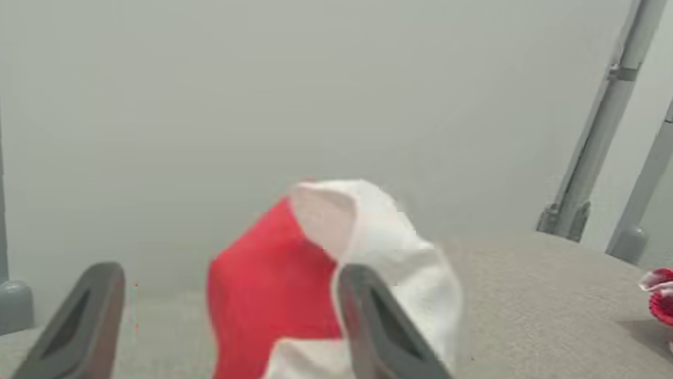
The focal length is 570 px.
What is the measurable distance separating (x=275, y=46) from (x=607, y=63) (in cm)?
67.7

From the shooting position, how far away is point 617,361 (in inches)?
15.30

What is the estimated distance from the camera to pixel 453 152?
2.974 ft

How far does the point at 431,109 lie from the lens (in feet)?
2.761

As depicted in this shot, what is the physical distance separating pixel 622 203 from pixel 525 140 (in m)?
0.249

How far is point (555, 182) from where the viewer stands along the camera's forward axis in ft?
3.668

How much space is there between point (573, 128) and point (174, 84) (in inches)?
30.06

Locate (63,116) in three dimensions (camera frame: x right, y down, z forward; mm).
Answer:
(-263, -72, 525)

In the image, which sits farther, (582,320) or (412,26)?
(412,26)

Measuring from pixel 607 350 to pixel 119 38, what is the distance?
48.3 centimetres

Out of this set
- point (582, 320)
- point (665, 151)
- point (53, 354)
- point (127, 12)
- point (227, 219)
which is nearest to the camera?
point (53, 354)

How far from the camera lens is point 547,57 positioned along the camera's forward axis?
95.3 cm

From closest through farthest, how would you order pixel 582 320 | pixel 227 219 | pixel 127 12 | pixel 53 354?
pixel 53 354 < pixel 582 320 < pixel 127 12 < pixel 227 219

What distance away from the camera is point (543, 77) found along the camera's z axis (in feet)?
3.185

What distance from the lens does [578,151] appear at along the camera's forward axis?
1.124 m

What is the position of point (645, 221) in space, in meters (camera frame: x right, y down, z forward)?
(0.536, 0.060, 1.075)

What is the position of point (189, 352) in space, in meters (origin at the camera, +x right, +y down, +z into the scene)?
(-0.082, 0.092, 0.306)

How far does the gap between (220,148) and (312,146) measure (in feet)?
0.431

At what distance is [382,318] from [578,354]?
34.0cm

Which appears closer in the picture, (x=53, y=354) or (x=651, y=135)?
(x=53, y=354)

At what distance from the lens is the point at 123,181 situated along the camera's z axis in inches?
23.15

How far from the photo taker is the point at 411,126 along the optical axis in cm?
83.0

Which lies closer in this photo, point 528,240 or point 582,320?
point 582,320
